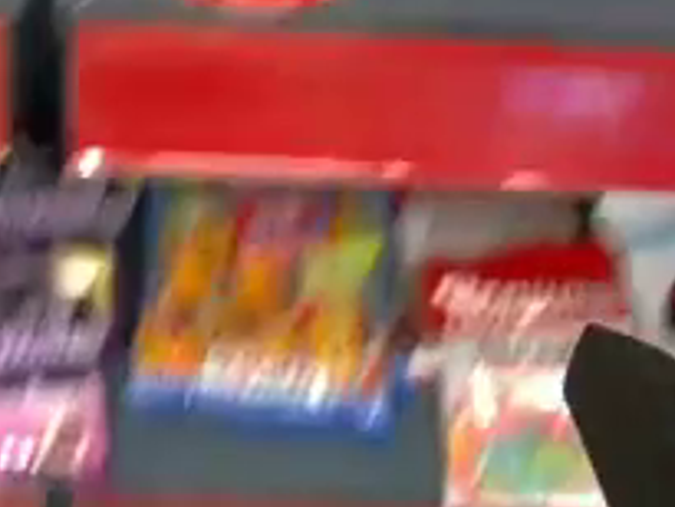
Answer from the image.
| lens-to-point at (465, 502) distance | 67 centimetres |
| the point at (462, 455) distance from lens | 67 centimetres |
| line length the point at (347, 383) to the point at (297, 100) | 38 centimetres |
| real distance the point at (462, 455) to the point at (251, 261) | 17 centimetres |
| distance from camera to the point at (100, 311) | 66 centimetres |
| extra depth of the point at (347, 383) over the point at (297, 100) | 36 centimetres |
